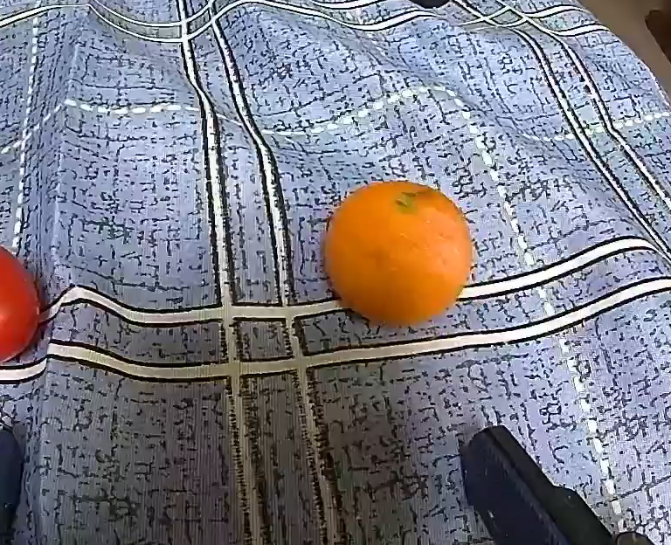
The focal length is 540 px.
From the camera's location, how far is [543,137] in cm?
19.6

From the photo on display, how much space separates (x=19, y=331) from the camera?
10.3 centimetres

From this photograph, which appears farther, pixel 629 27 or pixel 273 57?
pixel 629 27

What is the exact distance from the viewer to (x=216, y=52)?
19.8cm

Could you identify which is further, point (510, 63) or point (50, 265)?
point (510, 63)

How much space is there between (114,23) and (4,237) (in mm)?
112

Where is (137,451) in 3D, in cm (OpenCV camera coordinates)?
(-4.1, 3.8, 10.3)

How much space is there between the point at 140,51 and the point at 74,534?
0.548 feet

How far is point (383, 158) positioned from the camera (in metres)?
0.171

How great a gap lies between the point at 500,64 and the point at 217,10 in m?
0.119

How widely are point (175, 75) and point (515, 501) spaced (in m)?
0.165

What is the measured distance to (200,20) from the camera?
20.8 cm

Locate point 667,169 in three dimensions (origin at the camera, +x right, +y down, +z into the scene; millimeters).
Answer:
(135, -40, 183)

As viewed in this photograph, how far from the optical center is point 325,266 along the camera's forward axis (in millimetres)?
141

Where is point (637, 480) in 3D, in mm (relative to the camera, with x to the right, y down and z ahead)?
(78, 51, 113)

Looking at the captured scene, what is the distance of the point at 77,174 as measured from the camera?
134mm

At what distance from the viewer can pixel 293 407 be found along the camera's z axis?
11.8cm

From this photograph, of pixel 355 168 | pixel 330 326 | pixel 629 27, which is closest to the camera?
pixel 330 326

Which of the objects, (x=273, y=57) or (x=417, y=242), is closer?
(x=417, y=242)

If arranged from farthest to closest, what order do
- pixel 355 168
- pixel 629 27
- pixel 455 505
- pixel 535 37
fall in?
pixel 629 27, pixel 535 37, pixel 355 168, pixel 455 505

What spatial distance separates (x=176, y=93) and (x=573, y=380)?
0.482ft

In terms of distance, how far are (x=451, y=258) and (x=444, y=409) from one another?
0.116 feet

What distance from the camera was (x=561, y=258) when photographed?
5.71 inches
